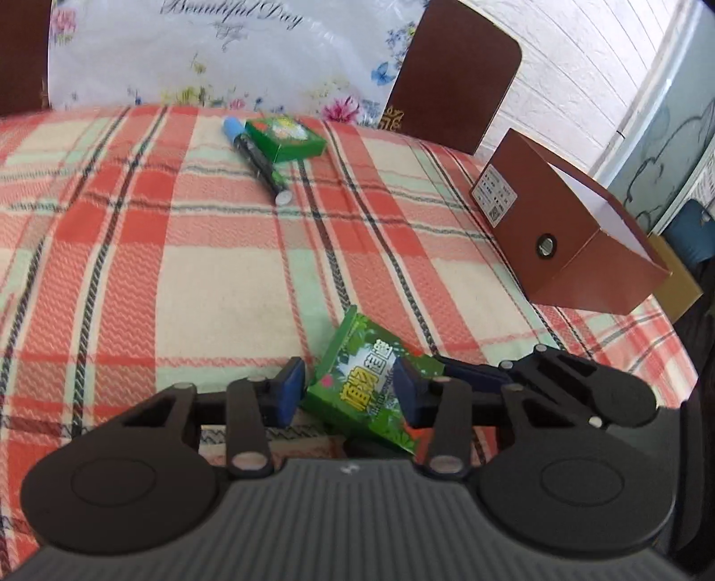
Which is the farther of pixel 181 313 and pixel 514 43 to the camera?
pixel 514 43

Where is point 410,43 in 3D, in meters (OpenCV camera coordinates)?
(0.086, -0.334, 0.361)

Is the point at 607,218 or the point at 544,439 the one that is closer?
the point at 544,439

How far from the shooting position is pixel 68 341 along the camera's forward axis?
4.83 inches

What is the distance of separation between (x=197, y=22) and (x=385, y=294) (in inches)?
14.48

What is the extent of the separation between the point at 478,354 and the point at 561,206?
16.9 cm

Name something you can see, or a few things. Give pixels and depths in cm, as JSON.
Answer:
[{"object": "blue-capped marker", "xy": [258, 160], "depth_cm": 25.5}, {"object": "open brown cardboard box", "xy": [563, 236], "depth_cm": 25.6}, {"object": "plaid tablecloth", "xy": [133, 223], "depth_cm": 18.6}]

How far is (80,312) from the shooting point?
0.444ft

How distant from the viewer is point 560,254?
259mm

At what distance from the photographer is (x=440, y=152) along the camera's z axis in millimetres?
450

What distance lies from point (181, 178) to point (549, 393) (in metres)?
0.28

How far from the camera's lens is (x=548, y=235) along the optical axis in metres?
0.27

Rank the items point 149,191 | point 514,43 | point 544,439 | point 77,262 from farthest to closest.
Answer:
point 514,43, point 149,191, point 77,262, point 544,439

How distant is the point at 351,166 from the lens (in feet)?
1.07

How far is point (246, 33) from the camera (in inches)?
11.62

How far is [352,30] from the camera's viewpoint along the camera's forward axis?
330 millimetres

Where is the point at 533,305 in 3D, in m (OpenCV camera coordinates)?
(0.183, 0.018, 0.291)

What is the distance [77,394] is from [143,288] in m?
0.07
